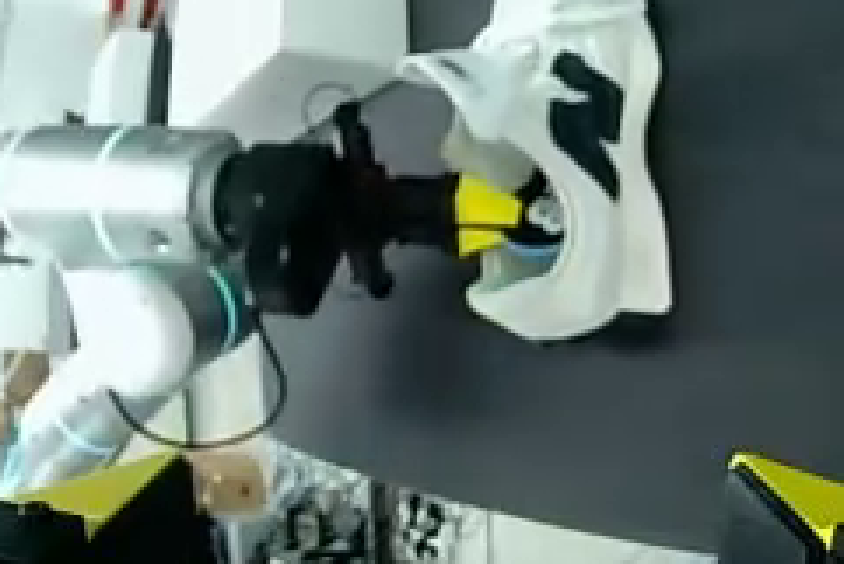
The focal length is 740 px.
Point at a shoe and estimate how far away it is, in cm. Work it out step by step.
Pixel: (555, 82)
Opposite edges: (450, 163), (649, 108)
Apparent size = sqrt((649 - 450)^2 + (163 - 108)^2) = 206 px
Actual size ≈ 13.5 cm
Distance from the camera = focal length * actual size / apparent size = 740 * 13.5 / 206 = 48.5 cm
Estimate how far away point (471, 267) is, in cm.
62.3
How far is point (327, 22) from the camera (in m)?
0.668
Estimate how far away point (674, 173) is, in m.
0.461
